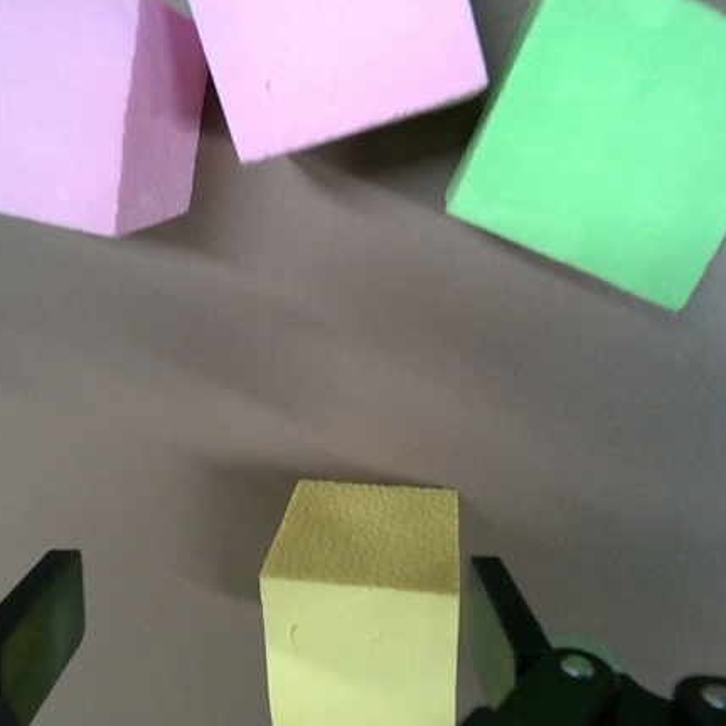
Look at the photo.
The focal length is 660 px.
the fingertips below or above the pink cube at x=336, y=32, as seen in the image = below
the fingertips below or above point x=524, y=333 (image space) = below
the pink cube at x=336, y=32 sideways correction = right 0.015 metres
